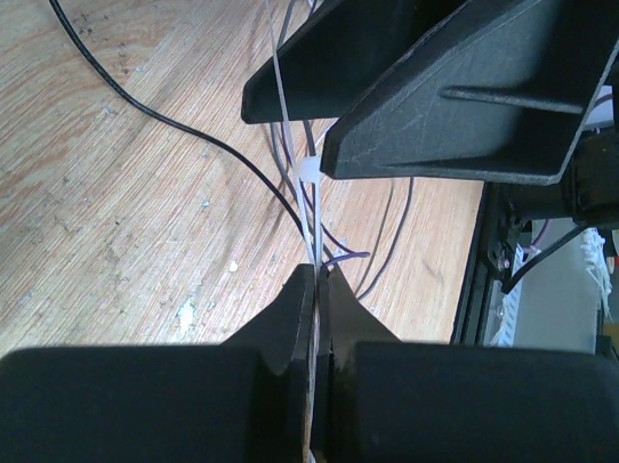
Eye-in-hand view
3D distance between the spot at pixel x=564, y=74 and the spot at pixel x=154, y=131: 16.2 cm
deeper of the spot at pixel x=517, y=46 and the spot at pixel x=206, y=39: The spot at pixel x=206, y=39
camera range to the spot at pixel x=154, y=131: 20.2 cm
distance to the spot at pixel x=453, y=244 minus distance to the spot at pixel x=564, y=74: 28.4 cm
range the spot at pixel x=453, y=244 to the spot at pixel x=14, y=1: 35.9 cm
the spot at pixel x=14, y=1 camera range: 16.3 cm
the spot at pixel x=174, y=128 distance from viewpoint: 20.9 cm
